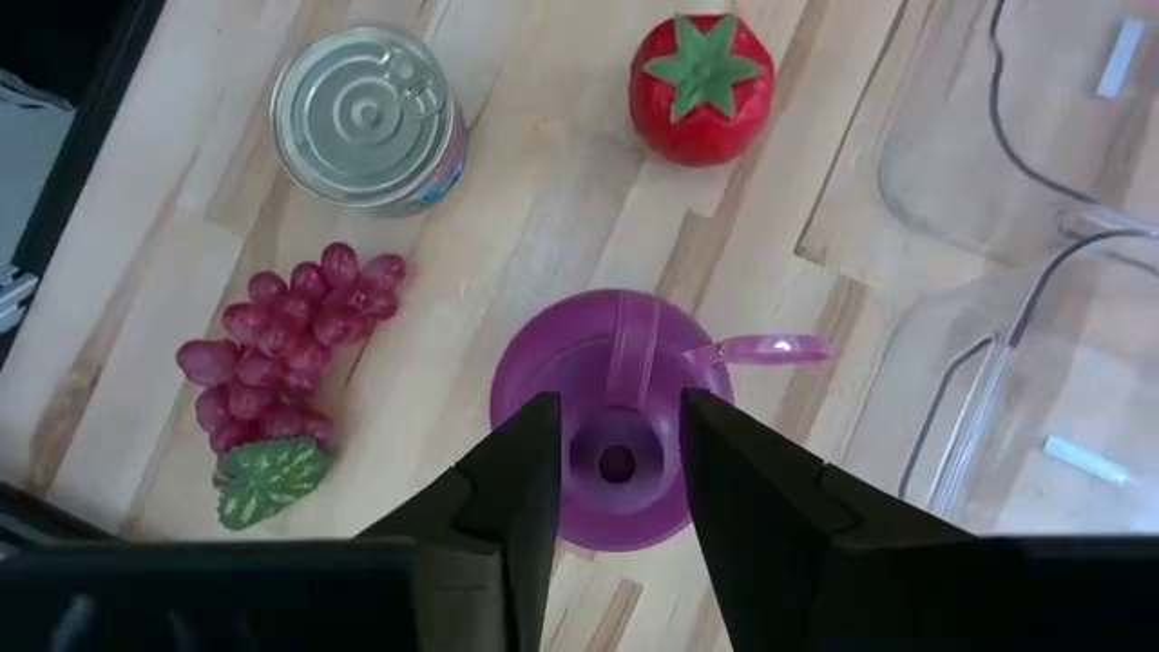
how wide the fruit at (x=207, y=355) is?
2.3 cm.

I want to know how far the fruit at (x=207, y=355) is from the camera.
25.5 cm.

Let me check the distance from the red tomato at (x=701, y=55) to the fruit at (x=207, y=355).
24.6 cm.

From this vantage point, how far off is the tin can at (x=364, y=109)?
26.9 cm.

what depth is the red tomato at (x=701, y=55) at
24.1 cm.

